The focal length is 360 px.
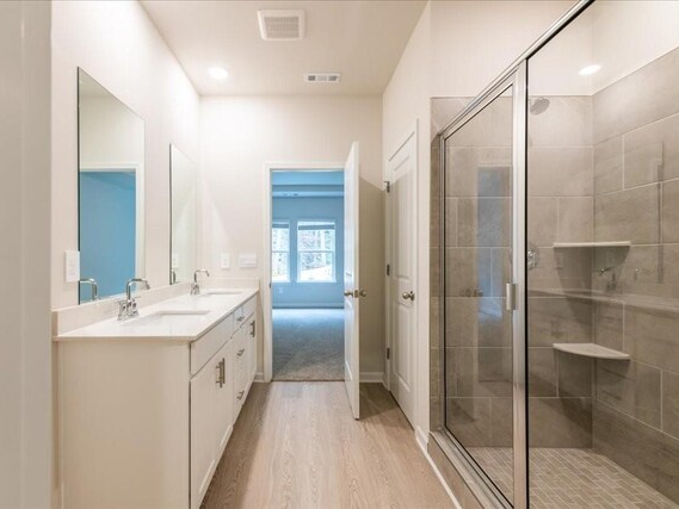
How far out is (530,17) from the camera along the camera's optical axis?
86.2 inches

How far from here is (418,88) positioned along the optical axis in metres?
2.43

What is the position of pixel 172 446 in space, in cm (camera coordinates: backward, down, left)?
(-144, 78, 68)

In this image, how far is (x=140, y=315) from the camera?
2.01 m

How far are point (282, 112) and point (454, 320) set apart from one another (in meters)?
2.56

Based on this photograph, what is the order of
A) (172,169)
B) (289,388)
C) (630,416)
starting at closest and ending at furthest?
(630,416), (172,169), (289,388)

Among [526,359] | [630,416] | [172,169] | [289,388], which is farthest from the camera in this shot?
[289,388]

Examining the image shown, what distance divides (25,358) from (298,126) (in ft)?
11.1

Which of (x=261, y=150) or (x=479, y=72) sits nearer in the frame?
(x=479, y=72)

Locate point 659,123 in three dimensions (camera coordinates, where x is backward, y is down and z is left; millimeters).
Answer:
(-1825, -652, -1586)

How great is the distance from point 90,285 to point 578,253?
259cm

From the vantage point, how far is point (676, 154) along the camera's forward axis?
5.64 ft

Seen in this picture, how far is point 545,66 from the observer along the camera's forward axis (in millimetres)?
2074

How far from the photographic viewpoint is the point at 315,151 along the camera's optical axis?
3538 mm

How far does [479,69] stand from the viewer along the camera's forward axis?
7.19 ft

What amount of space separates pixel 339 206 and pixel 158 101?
6.25m

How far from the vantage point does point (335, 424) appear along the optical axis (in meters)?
2.58

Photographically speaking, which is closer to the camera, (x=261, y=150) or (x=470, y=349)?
(x=470, y=349)

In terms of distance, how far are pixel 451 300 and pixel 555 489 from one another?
104cm

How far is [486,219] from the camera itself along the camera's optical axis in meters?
2.07

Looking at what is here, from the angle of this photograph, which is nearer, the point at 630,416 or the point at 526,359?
the point at 526,359

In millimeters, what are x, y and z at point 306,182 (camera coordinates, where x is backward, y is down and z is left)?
(-7620, -1523, 718)

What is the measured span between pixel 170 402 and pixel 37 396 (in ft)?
3.63
